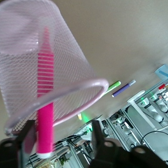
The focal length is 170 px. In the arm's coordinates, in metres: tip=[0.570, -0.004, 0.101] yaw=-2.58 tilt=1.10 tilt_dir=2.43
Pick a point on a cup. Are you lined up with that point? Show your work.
Cup: pixel (20, 35)
Spot straight below the gripper: (56, 116)
Error right in the image ≈ 0.006 m, after correcting for the viewing angle (in raw pixels, the point is left of the landing spot)
Error up in the image ≈ 0.055 m
Image right, in the arm's axes = (cos(yaw), sin(yaw)) = (cos(-2.58), sin(-2.58)) = (-0.846, -0.533)
Image up, in the arm's axes = (-sin(yaw), cos(yaw)) = (0.533, -0.846)
Move = error right * image right + error up * image up = 0.006 * (-0.846, -0.533) + 0.055 * (0.533, -0.846) = (0.024, -0.050) m
New position = tip + move = (0.570, -0.004) + (0.024, -0.050) = (0.594, -0.054) m
Length of the move = sqrt(0.024^2 + (-0.050)^2) = 0.055 m
Lined up (within 0.02 m)? 0.055 >= 0.02, so no
